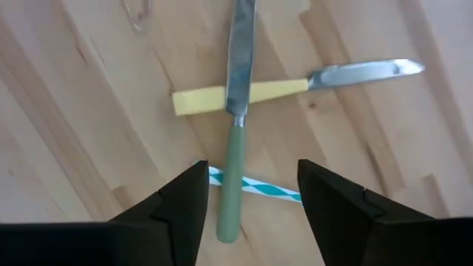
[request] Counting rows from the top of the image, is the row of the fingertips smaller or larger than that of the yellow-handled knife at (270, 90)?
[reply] The row number is larger for the fingertips.
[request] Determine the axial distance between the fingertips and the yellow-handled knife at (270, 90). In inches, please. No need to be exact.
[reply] 4in.
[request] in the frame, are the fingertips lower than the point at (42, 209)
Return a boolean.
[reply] False.
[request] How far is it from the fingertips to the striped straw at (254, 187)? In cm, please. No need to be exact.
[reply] The striped straw at (254, 187) is 10cm away.
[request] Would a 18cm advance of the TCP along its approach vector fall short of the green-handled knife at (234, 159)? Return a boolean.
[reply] False
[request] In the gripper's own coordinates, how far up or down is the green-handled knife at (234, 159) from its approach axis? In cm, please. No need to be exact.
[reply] Shift 4cm down.
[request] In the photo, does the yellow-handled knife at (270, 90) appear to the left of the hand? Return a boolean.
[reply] False
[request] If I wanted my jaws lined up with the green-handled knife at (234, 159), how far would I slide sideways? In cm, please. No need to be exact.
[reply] 1cm to the left, approximately.
